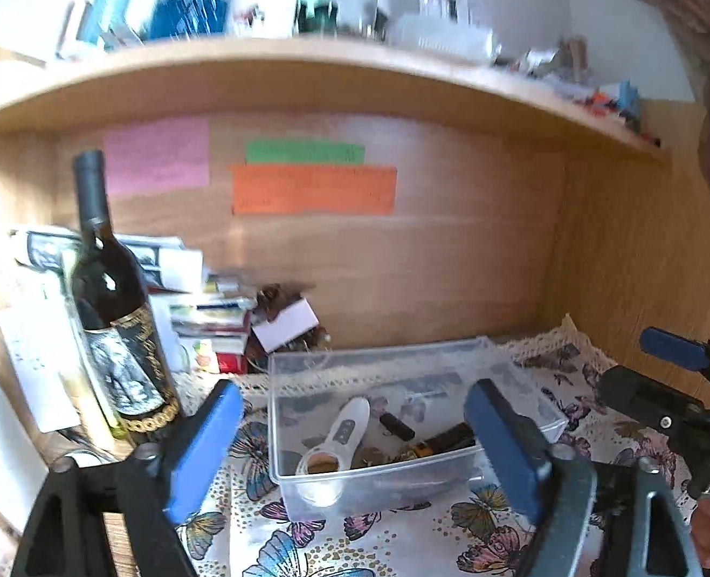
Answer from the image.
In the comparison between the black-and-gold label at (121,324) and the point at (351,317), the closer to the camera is the black-and-gold label at (121,324).
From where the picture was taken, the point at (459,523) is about 21.9 cm away.
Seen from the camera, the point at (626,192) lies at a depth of 34.3 cm.
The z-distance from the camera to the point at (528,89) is 19.0 cm.
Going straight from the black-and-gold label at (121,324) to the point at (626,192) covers 60.6 cm.
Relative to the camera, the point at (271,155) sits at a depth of 36.3 cm.
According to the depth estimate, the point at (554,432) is 23.9 cm from the camera.
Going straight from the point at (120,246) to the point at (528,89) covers 33.6 cm.
